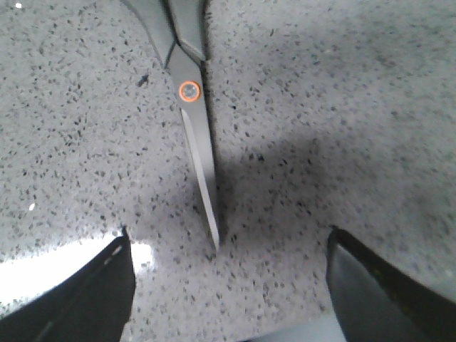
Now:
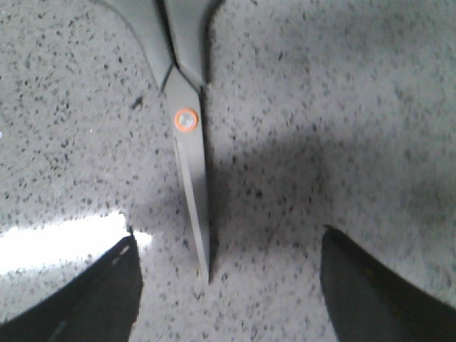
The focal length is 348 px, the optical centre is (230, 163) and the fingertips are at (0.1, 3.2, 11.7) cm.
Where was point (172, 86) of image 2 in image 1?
[175, 61]
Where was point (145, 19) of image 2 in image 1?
[149, 2]
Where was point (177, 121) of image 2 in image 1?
[181, 93]
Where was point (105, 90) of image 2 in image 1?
[113, 71]
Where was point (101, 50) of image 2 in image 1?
[108, 35]
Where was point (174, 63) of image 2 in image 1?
[176, 41]
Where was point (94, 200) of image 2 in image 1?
[107, 172]
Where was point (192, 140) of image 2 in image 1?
[196, 108]
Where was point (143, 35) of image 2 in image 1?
[147, 18]
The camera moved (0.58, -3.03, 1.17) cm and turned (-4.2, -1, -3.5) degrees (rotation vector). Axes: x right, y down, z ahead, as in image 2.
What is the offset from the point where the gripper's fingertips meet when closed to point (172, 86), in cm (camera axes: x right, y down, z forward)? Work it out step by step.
In image 1: (175, 61)
Lens distortion: small
Without the rotation = (175, 61) rotated by (4.2, 1, 3.5) degrees = (187, 30)
Parallax in y = 30 - 86 = -56 px
Pixels from centre = 30 - 163 = -133 px
Depth = (focal length × move down - pixels from centre × move ahead) / parallax = (348 × (-3.03) - (-133) × 1.17) / (-56) = (-1054.44 - (-155.61)) / (-56) = -898.83 / (-56) = 16.1 cm
Right of the camera = (x - centre x) × depth / focal length = (172 - 230) × 16.1 / 348 = -2.7 cm
Down from the camera = (y - centre y) × depth / focal length = (86 - 163) × 16.1 / 348 = -3.6 cm
From the fingertips = (right, down, depth) - fingertips = (-2.7, -3.6, 16.1) - (0.1, 3.2, 11.7) = (-2.8, -6.8, 4.4) cm
Between the fingers? no
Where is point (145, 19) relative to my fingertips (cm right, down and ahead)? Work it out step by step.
In image 1: (149, 2)
Lens distortion: small
Without the rotation = (149, 2) rotated by (4.2, 1, 3.5) degrees = (164, -34)
Parallax in y = -34 - 19 = -53 px
Pixels from centre = -34 - 163 = -197 px
Depth = (focal length × move down - pixels from centre × move ahead) / parallax = (348 × (-3.03) - (-197) × 1.17) / (-53) = (-1054.44 - (-230.49)) / (-53) = -823.95 / (-53) = 15.5 cm
Right of the camera = (x - centre x) × depth / focal length = (145 - 230) × 15.5 / 348 = -3.8 cm
Down from the camera = (y - centre y) × depth / focal length = (19 - 163) × 15.5 / 348 = -6.4 cm
From the fingertips = (right, down, depth) - fingertips = (-3.8, -6.4, 15.5) - (0.1, 3.2, 11.7) = (-3.9, -9.6, 3.8) cm
Between the fingers? no
